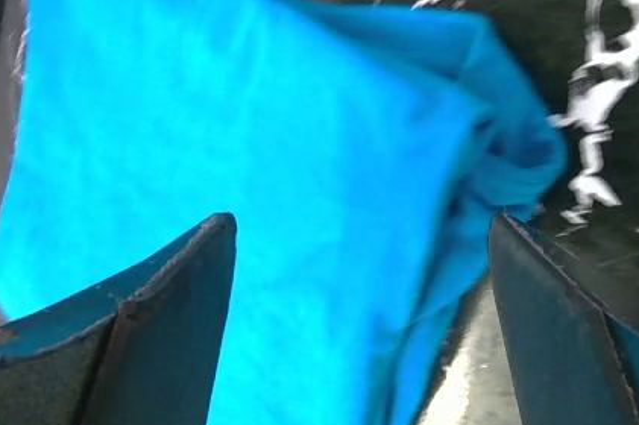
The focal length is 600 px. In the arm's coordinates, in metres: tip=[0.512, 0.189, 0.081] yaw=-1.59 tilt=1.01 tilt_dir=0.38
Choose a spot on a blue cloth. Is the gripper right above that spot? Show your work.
Blue cloth: at (363, 137)
Going straight down, the gripper lands at: (424, 216)
Error right in the picture ~ -0.021 m
Error up in the picture ~ 0.025 m
Picture right, in the arm's axes = (cos(yaw), sin(yaw)) = (cos(-1.59), sin(-1.59)) = (-0.019, -1.000)
Picture up, in the arm's axes = (-sin(yaw), cos(yaw)) = (1.000, -0.019)
Move = error right * picture right + error up * picture up = -0.021 * (-0.019, -1.000) + 0.025 * (1.000, -0.019) = (0.025, 0.021) m
New position = tip + move = (0.512, 0.189) + (0.025, 0.021) = (0.537, 0.210) m
Length of the move = sqrt(0.025**2 + 0.021**2) = 0.033 m
Lined up (within 0.02 m)? 0.033 >= 0.02, so no
